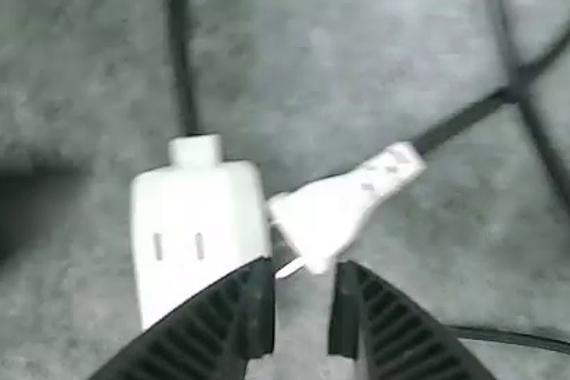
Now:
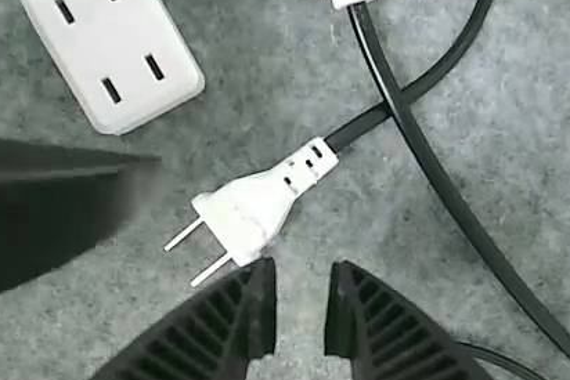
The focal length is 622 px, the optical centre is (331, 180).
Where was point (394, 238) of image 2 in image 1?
[510, 236]
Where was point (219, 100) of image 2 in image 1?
[336, 91]
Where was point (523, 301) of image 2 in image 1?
out of view
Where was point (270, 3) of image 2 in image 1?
out of view
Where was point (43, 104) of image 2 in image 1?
[161, 92]
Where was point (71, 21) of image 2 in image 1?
moved
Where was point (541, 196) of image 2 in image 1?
out of view
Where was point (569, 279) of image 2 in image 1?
out of view
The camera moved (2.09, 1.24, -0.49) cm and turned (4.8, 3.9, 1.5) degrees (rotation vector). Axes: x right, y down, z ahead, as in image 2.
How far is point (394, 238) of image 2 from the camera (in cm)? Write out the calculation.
In image 1: (510, 236)
Lens distortion: small
Corrected for the turn = (510, 236) rotated by (-4.8, -3.9, -1.5) degrees = (469, 283)
Parallax in x = 469 - 394 = 75 px
Pixels from centre = 469 - 331 = 138 px
Depth = (focal length * move right - pixels from centre * move ahead) / parallax = (622 * 2.09 - 138 * (-0.49)) / 75 = (1299.98 - (-67.62)) / 75 = 1367.6 / 75 = 18.2 cm
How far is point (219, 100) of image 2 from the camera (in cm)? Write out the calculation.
In image 1: (336, 91)
Lens distortion: small
Corrected for the turn = (336, 91) rotated by (-4.8, -3.9, -1.5) degrees = (292, 144)
Parallax in x = 292 - 219 = 73 px
Pixels from centre = 292 - 331 = -39 px
Depth = (focal length * move right - pixels from centre * move ahead) / parallax = (622 * 2.09 - (-39) * (-0.49)) / 73 = (1299.98 - 19.11) / 73 = 1280.87 / 73 = 17.5 cm
